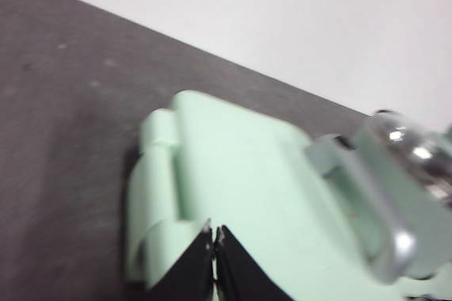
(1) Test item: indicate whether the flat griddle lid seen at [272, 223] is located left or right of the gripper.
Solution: right
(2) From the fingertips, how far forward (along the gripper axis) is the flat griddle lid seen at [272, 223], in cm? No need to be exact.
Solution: 11
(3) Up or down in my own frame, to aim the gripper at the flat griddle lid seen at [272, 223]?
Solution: down
